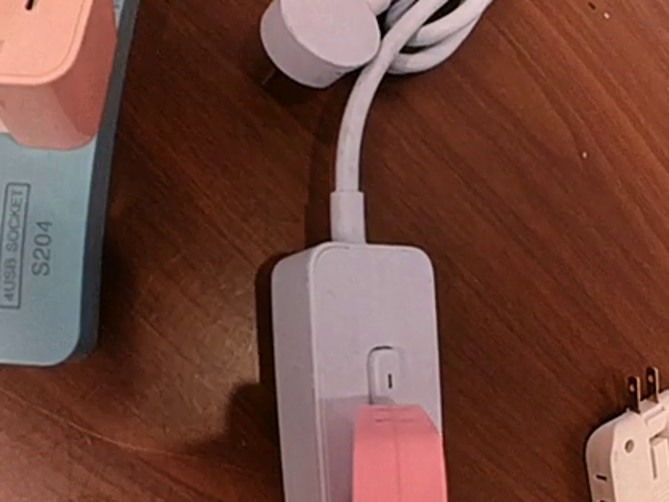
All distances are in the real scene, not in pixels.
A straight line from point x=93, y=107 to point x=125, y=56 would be 5 cm long.
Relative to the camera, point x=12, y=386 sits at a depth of 15 cm.
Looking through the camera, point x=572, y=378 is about 20 cm away.
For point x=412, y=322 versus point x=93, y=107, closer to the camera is point x=93, y=107.
